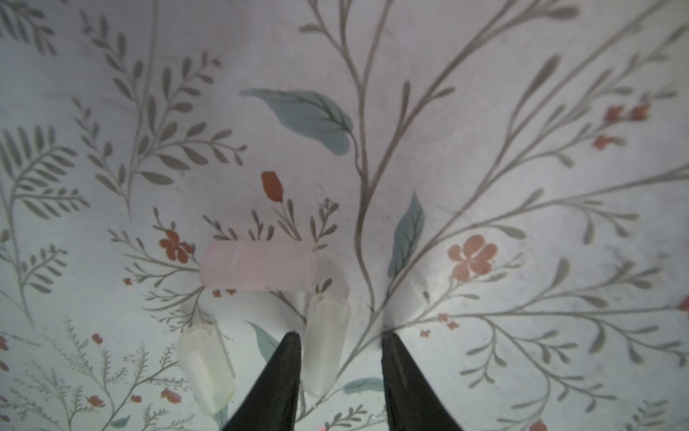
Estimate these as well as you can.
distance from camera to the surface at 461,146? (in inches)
2.6 in or so.
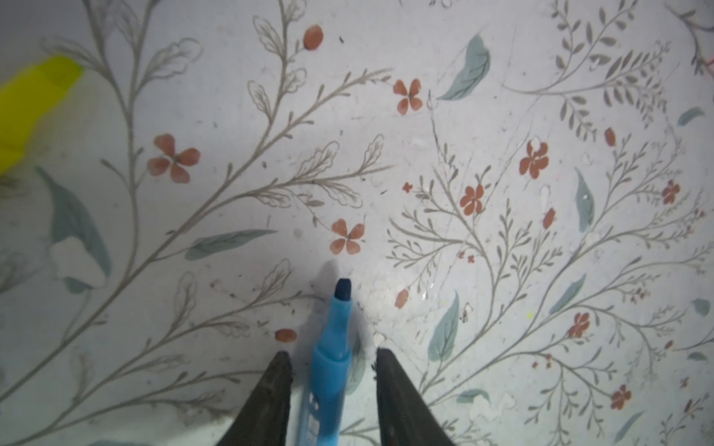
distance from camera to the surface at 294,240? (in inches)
3.6 in or so.
